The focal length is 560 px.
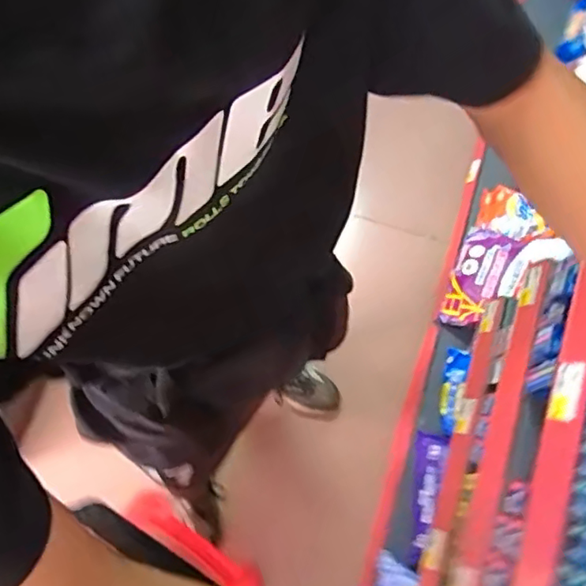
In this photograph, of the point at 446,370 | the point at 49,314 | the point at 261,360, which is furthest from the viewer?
the point at 446,370

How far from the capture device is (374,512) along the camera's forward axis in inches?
48.29

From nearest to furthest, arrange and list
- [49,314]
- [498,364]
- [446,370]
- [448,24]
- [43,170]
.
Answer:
[43,170]
[49,314]
[448,24]
[498,364]
[446,370]

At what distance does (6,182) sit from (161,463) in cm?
53.2

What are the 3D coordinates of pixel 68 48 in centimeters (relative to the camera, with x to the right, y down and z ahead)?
(-8.1, -8.8, 20.2)

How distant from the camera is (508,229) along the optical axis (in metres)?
1.321

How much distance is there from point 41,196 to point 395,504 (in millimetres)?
1159

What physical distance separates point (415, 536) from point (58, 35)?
1.178 m

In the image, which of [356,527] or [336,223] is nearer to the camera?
[336,223]

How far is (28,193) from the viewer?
218mm

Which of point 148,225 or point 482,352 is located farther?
point 482,352

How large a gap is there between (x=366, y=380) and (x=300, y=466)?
0.843 feet

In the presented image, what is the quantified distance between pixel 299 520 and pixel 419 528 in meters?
0.264

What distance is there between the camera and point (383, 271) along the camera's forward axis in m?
1.426

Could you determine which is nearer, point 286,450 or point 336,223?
point 336,223

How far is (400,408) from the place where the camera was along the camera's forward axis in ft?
4.282

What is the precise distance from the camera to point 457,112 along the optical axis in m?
1.447

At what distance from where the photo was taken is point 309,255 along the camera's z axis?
0.482 m

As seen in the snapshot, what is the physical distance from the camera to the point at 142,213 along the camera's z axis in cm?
26.5

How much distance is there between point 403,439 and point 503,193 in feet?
2.070

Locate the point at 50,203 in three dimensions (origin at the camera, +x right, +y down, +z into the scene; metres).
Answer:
(-0.097, -0.036, 0.226)

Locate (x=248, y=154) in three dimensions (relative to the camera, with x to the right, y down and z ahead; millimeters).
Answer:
(-24, -73, 299)

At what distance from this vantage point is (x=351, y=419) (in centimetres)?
134.9
